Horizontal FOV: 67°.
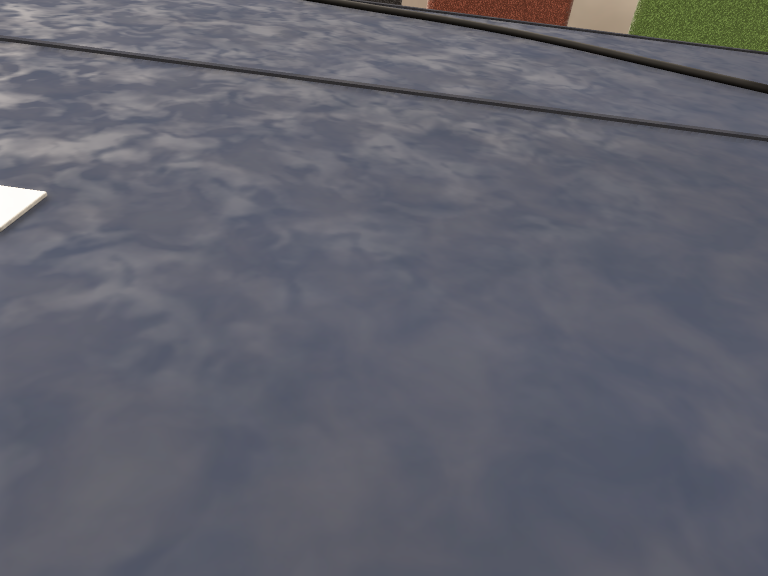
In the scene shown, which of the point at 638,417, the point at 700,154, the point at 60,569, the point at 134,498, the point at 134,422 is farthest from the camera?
the point at 700,154

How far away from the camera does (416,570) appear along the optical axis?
179 mm

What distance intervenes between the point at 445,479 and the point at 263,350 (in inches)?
3.76

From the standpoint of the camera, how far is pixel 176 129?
17.17 inches

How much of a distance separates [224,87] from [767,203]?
452 mm

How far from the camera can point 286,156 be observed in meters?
0.416

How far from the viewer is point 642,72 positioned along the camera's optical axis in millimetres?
721

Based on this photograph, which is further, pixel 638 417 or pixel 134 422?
pixel 638 417

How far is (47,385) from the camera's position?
22.4 centimetres

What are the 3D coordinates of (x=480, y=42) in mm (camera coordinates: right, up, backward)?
(127, 323, -767)

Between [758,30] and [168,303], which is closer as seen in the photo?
[168,303]

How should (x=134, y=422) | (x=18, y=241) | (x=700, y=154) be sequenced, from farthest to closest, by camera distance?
(x=700, y=154)
(x=18, y=241)
(x=134, y=422)

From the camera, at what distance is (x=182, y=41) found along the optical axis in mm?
632

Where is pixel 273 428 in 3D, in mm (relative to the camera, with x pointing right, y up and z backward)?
(-41, -52, -218)

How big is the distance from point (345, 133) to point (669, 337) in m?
0.286

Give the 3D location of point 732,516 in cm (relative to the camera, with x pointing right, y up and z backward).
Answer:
(12.3, -8.1, -20.6)

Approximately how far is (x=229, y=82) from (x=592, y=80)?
40.5 cm

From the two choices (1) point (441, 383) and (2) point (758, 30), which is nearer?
(1) point (441, 383)

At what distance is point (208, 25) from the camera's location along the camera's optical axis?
2.294 ft

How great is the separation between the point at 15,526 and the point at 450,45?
70.4 centimetres

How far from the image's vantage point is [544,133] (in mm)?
508

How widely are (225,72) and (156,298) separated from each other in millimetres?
358

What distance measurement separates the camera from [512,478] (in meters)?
0.210
